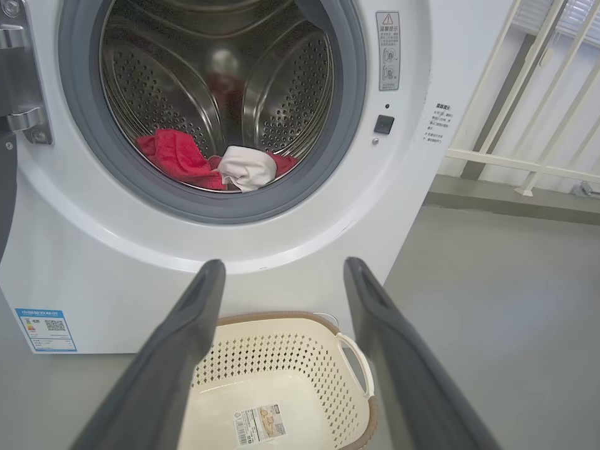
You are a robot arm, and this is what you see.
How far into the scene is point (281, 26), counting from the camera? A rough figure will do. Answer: 55 cm
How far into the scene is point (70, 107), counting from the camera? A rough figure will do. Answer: 30 cm
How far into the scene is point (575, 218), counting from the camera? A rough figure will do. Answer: 140 cm
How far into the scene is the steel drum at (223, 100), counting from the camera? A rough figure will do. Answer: 64 cm
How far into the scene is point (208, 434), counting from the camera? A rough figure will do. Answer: 46 cm
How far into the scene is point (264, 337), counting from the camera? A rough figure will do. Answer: 53 cm
